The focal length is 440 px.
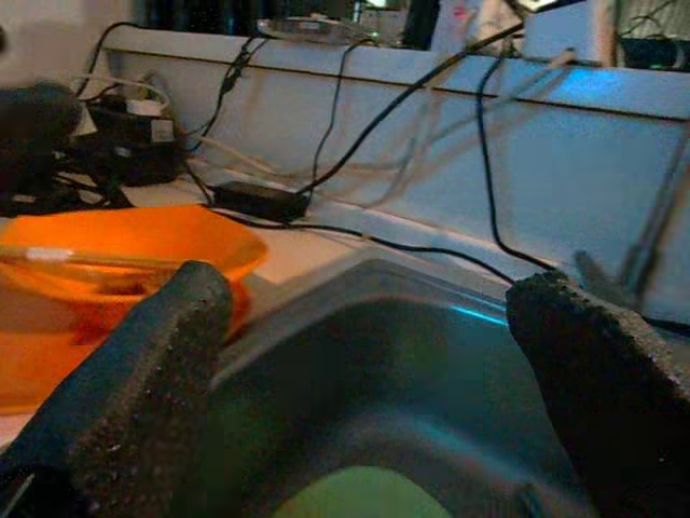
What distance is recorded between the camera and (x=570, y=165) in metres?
0.429

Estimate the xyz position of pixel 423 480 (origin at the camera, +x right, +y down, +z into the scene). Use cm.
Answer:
(8.2, 23.5, 44.8)

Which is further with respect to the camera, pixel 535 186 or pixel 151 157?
pixel 151 157

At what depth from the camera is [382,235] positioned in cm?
57.6

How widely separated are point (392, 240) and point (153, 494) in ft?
1.693

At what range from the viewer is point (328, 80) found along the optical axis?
55.6 centimetres

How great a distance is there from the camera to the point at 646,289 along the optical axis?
0.397m

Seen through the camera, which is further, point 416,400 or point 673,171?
point 416,400

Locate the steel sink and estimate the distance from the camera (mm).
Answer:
(431, 325), 461 mm

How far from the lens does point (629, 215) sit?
415 millimetres

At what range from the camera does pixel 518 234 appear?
480 millimetres

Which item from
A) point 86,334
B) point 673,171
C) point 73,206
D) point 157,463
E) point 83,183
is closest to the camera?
point 157,463

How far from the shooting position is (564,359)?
0.264ft

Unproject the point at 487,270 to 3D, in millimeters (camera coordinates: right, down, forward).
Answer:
(169, 18, 509)

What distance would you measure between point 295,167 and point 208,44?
23.6cm

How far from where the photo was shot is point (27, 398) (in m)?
0.254

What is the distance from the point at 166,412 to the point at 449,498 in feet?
1.481

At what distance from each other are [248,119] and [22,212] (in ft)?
1.046
